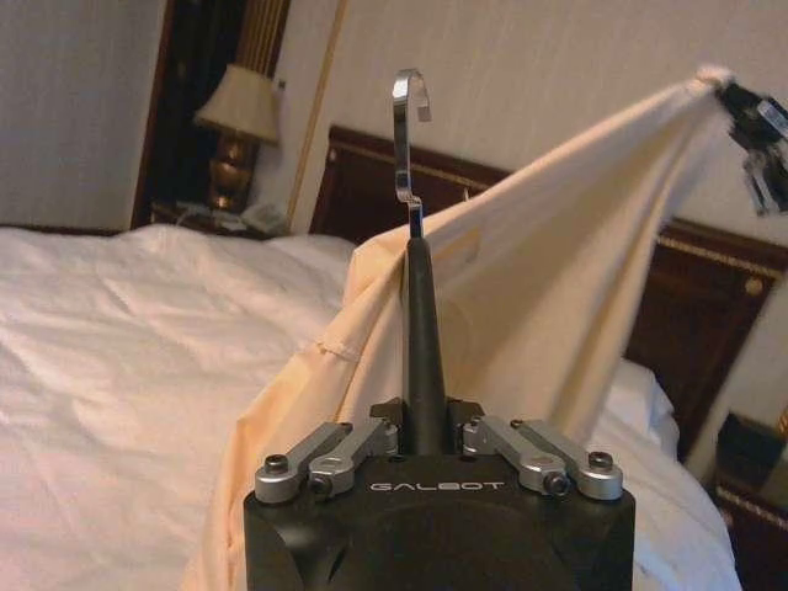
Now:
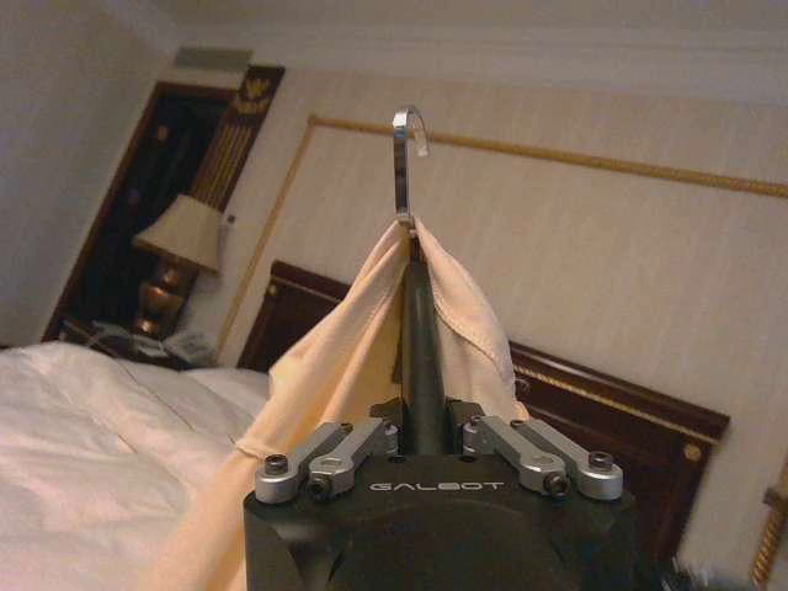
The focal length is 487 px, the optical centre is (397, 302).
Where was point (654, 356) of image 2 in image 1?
[724, 193]
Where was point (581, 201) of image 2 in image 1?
[656, 24]
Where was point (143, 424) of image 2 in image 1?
[247, 289]
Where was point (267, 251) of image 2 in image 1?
[323, 116]
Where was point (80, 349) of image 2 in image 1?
[177, 229]
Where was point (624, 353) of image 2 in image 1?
[692, 193]
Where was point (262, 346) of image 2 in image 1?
[330, 213]
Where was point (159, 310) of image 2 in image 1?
[230, 186]
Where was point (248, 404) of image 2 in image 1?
[328, 268]
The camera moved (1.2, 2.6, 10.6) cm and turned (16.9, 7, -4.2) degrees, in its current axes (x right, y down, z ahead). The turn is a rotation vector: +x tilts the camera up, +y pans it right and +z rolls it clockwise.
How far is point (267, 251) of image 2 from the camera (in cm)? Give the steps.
Match in image 1: (323, 116)
Lens distortion: small
With the camera's turn undone = (323, 116) rotated by (-16.9, -7, 4.2) degrees = (276, 259)
Parallax in x = 276 - 267 = 9 px, too small to triangulate
Depth by eye ~ 250.8 cm
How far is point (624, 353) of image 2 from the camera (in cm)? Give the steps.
Match in image 1: (692, 193)
Lens distortion: small
With the camera's turn undone = (692, 193) rotated by (-16.9, -7, 4.2) degrees = (614, 359)
Parallax in x = 614 - 624 = -10 px
Pixels from centre = 614 - 397 = 217 px
Depth = (focal length * move right - pixels from centre * move ahead) / parallax = (487 * 1.2 - 217 * 10.6) / (-10) = (584.4 - 2300.2) / (-10) = -1715.8 / (-10) = 171.6 cm
